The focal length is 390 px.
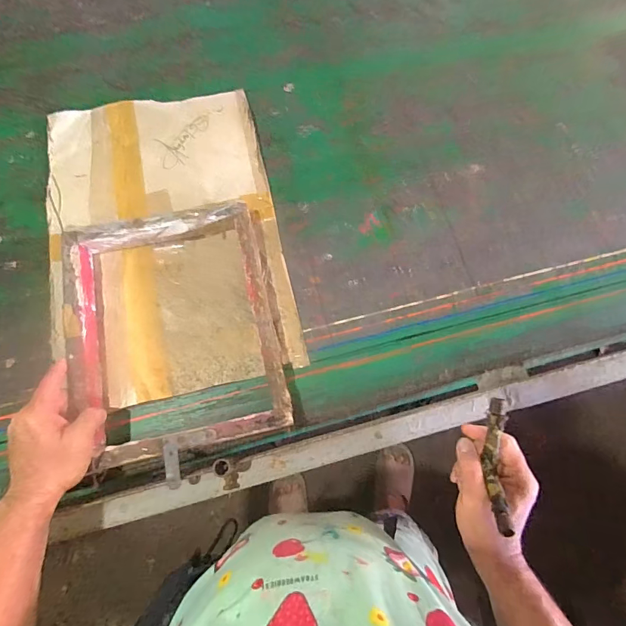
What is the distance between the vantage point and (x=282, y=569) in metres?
0.355

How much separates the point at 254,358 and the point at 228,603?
28.9 centimetres

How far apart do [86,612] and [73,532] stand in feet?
3.687

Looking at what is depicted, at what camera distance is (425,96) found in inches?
28.84

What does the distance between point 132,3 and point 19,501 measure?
3.114ft

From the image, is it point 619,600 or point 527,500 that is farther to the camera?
point 619,600

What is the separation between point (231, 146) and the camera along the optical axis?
0.659 meters

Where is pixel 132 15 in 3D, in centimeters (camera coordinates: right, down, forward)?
(-37.7, -62.1, 81.8)

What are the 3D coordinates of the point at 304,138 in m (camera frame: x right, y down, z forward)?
(-0.015, -0.308, 0.691)

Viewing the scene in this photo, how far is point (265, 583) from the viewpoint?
34.1 centimetres

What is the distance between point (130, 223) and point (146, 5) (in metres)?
0.594

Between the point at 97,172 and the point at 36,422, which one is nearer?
the point at 36,422

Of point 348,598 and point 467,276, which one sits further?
point 467,276

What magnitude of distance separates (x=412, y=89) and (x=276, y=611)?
0.818 m

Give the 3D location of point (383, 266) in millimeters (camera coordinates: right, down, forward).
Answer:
(110, -72, 612)

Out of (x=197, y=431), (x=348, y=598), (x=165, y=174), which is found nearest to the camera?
(x=348, y=598)

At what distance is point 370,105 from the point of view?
0.728 metres

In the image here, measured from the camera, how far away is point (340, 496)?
135.9 cm

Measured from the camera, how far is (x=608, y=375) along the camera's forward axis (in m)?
0.574

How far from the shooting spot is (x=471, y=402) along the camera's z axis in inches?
21.95

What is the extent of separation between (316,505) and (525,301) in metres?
1.058

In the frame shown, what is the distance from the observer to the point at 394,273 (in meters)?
0.609

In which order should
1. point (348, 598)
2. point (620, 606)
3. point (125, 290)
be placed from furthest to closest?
1. point (620, 606)
2. point (125, 290)
3. point (348, 598)
